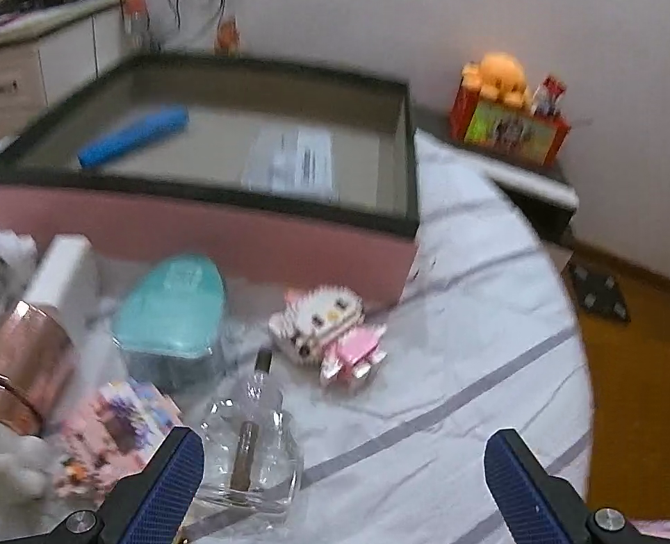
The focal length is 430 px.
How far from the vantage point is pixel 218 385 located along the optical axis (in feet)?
0.630

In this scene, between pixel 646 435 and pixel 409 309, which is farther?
pixel 646 435

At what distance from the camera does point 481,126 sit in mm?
1140

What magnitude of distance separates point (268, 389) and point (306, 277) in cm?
7.0

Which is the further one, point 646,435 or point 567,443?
point 646,435

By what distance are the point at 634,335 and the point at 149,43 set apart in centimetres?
203.2

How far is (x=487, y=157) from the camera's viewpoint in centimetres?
113.9

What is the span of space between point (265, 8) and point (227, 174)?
1179 millimetres

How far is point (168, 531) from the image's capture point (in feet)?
0.260

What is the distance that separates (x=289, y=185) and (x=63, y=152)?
208 mm

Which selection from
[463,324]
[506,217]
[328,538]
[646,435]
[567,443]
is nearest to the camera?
[328,538]

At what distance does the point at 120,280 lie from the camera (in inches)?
9.11

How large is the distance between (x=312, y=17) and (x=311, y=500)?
1376mm

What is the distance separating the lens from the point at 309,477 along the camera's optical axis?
16.5 cm

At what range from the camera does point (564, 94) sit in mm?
1194

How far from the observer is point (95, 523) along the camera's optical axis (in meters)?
0.063

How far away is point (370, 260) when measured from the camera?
0.744 ft

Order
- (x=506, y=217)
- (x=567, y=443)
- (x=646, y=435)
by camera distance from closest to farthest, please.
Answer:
(x=567, y=443)
(x=506, y=217)
(x=646, y=435)

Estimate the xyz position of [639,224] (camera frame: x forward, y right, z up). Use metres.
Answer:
(1.434, 1.240, 0.234)

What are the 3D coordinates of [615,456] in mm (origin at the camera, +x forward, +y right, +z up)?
(951, 810, -505)

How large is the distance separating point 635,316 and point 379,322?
1656mm

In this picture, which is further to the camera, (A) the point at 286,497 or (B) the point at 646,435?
(B) the point at 646,435

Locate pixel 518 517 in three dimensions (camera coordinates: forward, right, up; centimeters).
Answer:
(8.1, 4.3, -5.6)
